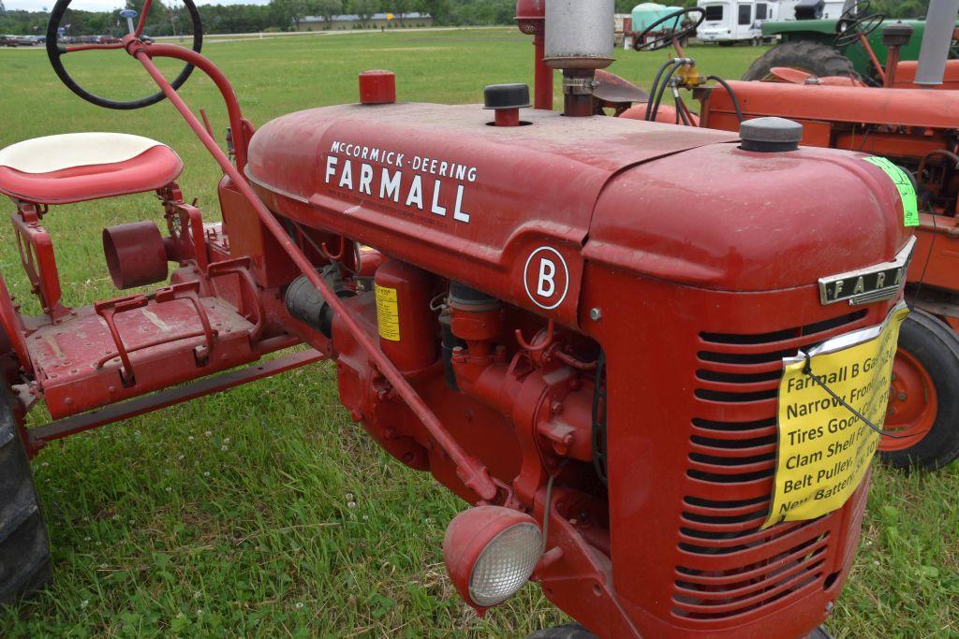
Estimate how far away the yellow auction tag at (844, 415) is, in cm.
137.8
